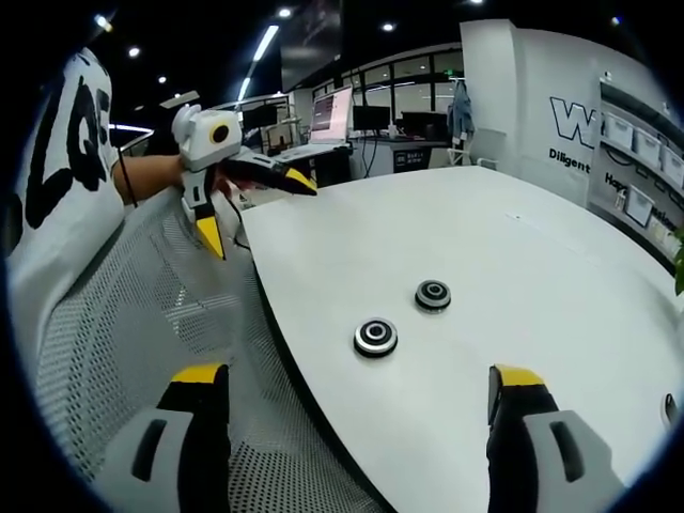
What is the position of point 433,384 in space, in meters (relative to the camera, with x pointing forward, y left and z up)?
(0.179, -0.076, -0.111)

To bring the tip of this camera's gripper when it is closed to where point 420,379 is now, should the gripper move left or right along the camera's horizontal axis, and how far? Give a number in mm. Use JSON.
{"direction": "right", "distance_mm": 61}

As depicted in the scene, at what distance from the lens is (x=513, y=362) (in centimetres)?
17.7

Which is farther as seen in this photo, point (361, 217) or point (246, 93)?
point (246, 93)

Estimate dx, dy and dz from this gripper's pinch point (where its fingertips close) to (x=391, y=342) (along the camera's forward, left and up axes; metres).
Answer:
(0.080, -0.035, -0.013)

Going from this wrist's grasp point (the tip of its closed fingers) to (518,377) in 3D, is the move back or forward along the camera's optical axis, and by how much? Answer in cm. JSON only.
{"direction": "back", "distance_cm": 5.3}

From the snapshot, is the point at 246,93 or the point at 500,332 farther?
the point at 246,93

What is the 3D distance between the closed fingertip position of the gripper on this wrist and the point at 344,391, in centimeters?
7.8

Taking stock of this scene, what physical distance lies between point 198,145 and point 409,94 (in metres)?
3.242

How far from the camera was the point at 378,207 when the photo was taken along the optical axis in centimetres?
51.0

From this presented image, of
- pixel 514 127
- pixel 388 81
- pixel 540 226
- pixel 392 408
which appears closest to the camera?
pixel 392 408

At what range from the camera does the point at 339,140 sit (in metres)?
0.701

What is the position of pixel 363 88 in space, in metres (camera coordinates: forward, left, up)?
(2.811, -0.212, 2.793)

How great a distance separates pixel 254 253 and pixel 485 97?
2.145 m

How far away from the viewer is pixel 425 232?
1.345 feet

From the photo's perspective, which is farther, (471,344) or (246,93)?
(246,93)

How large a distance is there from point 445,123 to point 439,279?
213.3cm

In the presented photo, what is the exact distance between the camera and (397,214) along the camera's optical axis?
48.1 centimetres

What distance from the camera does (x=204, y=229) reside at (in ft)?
0.652

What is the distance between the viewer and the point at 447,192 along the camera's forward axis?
0.585 metres

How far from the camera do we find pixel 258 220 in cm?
51.1

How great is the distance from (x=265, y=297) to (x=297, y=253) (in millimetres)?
101

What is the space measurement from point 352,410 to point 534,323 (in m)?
0.242

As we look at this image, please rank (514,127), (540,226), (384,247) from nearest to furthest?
(384,247) → (540,226) → (514,127)

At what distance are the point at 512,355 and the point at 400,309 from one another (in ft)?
0.476

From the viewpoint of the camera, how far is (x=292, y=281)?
31.6 centimetres

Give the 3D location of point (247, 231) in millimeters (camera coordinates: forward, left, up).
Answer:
(463, 228, 72)
